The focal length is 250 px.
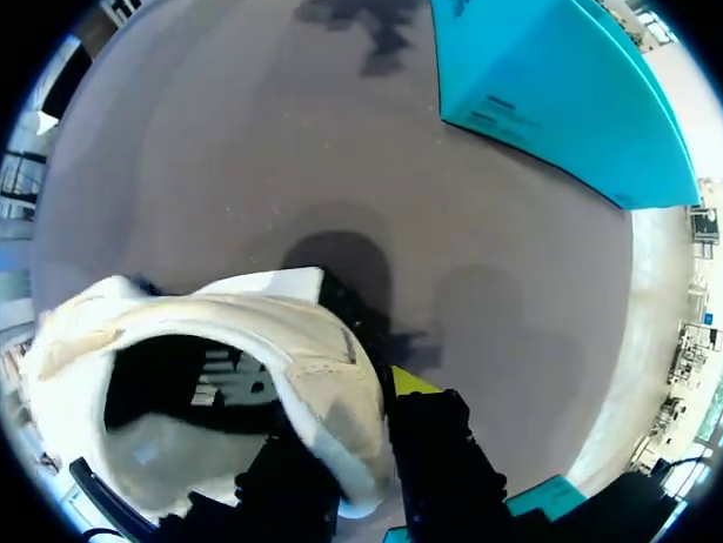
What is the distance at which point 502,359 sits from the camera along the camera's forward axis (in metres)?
0.166

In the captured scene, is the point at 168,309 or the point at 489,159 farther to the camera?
the point at 489,159

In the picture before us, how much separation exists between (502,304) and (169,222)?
0.839ft

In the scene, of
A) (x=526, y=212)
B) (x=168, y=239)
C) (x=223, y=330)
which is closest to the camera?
(x=223, y=330)

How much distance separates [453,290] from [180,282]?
192mm

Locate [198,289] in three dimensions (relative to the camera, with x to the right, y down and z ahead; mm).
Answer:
(-113, 12, 143)

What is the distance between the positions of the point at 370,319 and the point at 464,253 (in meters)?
0.078

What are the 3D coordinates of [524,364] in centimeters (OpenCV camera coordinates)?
(14.1, 8.1, 17.0)

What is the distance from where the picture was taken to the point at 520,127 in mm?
129

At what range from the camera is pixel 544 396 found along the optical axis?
175 mm

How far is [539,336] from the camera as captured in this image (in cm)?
17.0

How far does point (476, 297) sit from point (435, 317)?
0.034 metres

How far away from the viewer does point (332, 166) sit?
0.149m

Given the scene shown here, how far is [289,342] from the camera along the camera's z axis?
7.0cm

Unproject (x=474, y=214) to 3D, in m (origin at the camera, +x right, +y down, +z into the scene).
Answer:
(0.079, -0.041, 0.159)

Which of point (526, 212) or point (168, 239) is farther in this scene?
point (526, 212)

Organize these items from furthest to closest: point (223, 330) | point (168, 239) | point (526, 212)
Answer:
point (526, 212)
point (168, 239)
point (223, 330)

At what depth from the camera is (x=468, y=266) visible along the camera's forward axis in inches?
6.29

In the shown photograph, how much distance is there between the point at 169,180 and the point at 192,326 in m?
0.145

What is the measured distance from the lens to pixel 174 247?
14.0 centimetres

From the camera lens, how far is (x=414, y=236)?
15.5cm

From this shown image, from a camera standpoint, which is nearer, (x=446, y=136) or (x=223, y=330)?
(x=223, y=330)

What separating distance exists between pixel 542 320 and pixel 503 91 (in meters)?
0.181
